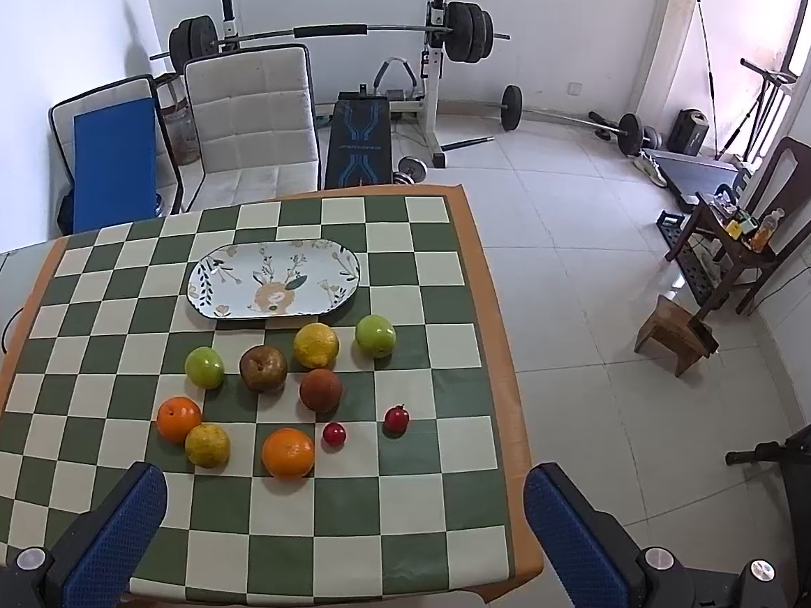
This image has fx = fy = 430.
The displacement taking the smaller green apple seen at x=376, y=336 to the brownish apple seen at x=264, y=367, expressed in the camera's left/right, up/down and forward/back, is 14.7 centimetres to the left, 4.1 centimetres down and 3.4 centimetres back.
The large lemon seen at x=314, y=345 reaches the brownish apple seen at x=264, y=367 after moving, by the camera's directions, 6.4 centimetres to the left, 2.9 centimetres down and 1.6 centimetres back.
